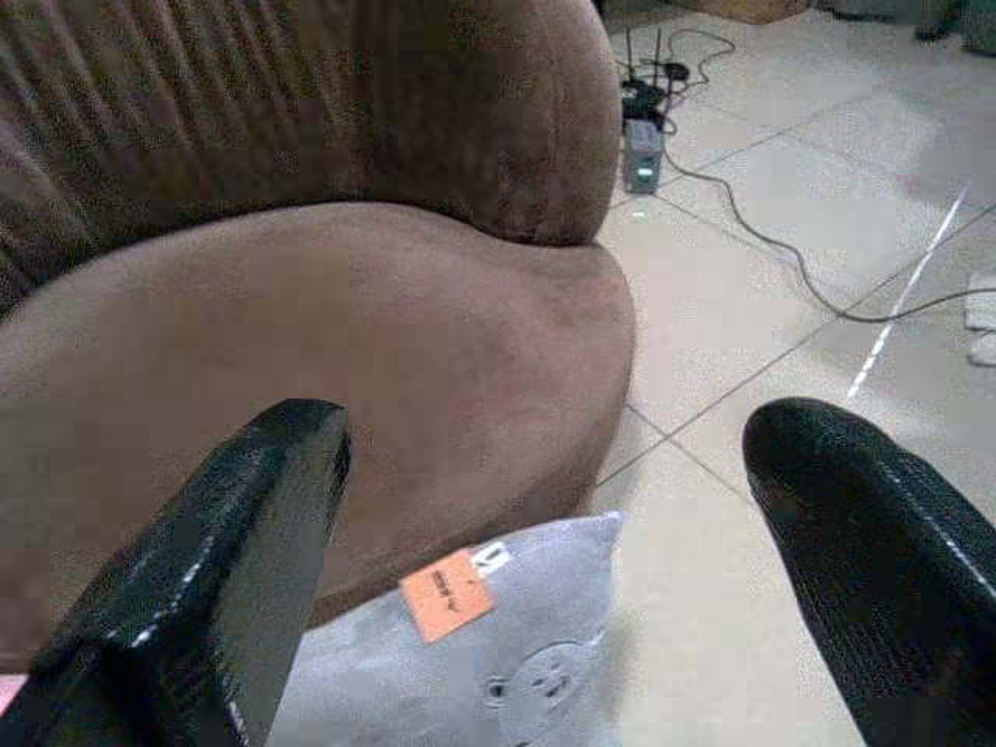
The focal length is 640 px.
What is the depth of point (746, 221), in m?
1.51
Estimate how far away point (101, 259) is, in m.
0.76
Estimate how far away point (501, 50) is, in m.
0.66
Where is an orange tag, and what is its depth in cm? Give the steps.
Pixel: (441, 595)
Edges: (413, 612), (484, 577)
Apparent size = √((484 − 413)² + (612 − 577)²) = 79 px
True size ≈ 5.3 cm
Depth = focal length × true size / apparent size = 640 × 5.3 / 79 = 42.9 cm
